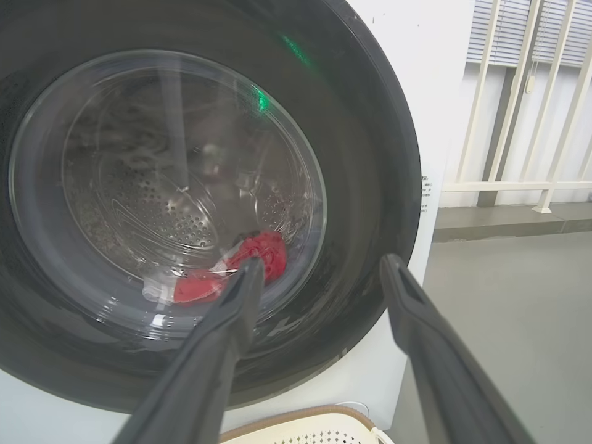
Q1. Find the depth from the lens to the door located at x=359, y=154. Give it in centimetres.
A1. 28.5 cm.

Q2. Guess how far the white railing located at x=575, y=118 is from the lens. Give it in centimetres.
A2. 129.2 cm.

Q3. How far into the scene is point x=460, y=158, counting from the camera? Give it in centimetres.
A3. 137.2 cm.

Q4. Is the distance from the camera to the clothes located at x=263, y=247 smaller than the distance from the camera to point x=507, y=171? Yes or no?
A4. Yes.

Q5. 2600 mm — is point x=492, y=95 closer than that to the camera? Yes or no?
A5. Yes.

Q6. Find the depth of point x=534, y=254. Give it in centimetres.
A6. 116.3 cm.

